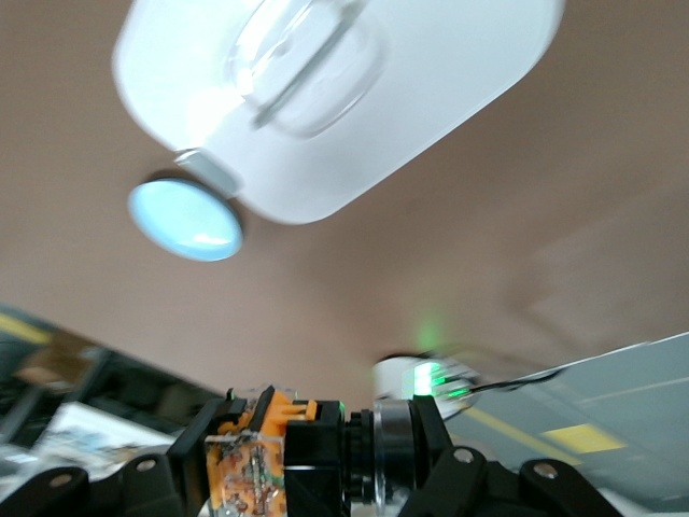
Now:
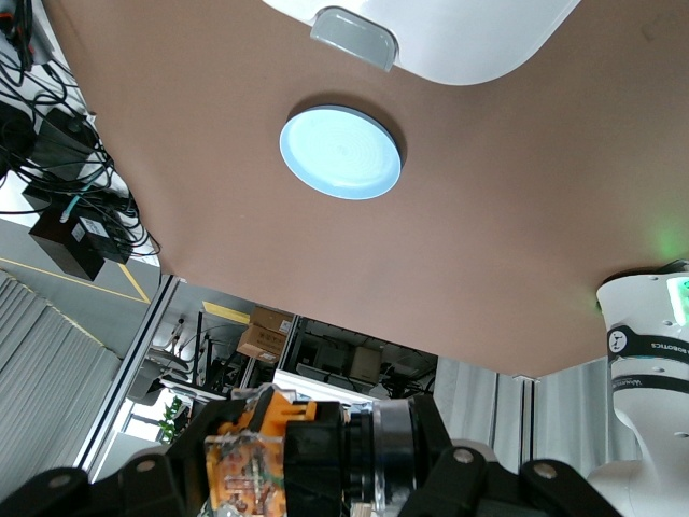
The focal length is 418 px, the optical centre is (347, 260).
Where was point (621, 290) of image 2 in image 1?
[391, 368]
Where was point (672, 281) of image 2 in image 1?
[427, 365]
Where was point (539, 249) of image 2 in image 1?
[340, 326]
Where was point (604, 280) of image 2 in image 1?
[381, 358]
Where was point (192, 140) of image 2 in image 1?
[37, 167]
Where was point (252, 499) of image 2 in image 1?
moved
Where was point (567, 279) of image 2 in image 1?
[359, 353]
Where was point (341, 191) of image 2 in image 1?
[183, 248]
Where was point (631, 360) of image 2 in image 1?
hidden
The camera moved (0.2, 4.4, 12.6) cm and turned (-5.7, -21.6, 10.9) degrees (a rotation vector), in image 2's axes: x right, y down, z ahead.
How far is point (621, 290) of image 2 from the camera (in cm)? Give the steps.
In image 1: (391, 368)
Lens distortion: small
With the camera's turn undone = (391, 368) rotated by (5.7, 21.6, -10.9) degrees = (581, 308)
Disparity in x = 581 − 621 = -40 px
Pixels from centre = 581 − 347 = 234 px
Depth = (focal length × move right − pixels from centre × move ahead) ÷ disparity = (418 × 0.2 − 234 × 12.6) ÷ (-40) = (83.6 − 2948.4) ÷ (-40) = -2864.8 ÷ (-40) = 71.6 cm
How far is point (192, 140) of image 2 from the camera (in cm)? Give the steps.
In image 1: (37, 167)
Lens distortion: small
With the camera's turn undone = (37, 167) rotated by (5.7, 21.6, -10.9) degrees = (218, 181)
Disparity in y = 181 − 140 = 41 px
Pixels from centre = 181 − 260 = -79 px
Depth = (focal length × move down − pixels from centre × move ahead) ÷ disparity = (418 × 4.4 − (-79) × 12.6) ÷ 41 = (1839.2 − (-995.4)) ÷ 41 = 2834.6 ÷ 41 = 69.1 cm
